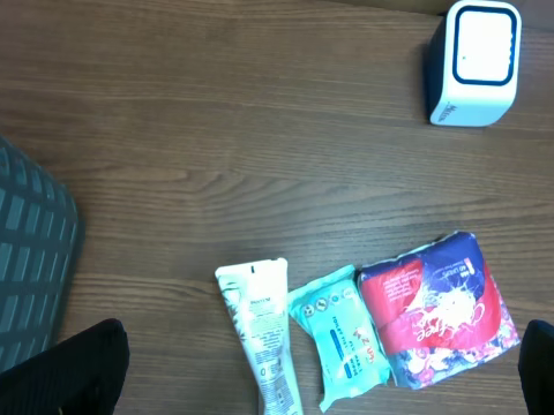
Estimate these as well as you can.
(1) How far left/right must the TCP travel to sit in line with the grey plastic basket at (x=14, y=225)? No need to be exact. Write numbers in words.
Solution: left by twenty-two centimetres
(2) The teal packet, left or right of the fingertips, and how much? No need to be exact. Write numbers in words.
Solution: right by one centimetre
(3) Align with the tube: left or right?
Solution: left
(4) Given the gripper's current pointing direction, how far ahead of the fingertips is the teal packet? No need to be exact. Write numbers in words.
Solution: twenty-three centimetres
